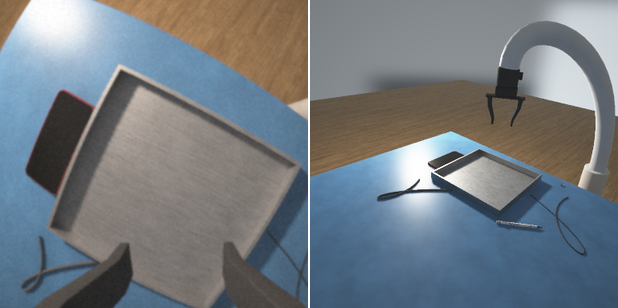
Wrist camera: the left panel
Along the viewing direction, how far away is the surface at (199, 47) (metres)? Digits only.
1.098
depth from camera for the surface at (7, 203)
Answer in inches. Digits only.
15.3
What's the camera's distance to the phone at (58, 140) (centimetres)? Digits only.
35.3
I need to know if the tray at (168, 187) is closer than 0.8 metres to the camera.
Yes.
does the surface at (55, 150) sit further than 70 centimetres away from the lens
No.
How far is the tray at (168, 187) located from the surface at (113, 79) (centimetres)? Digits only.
16.9
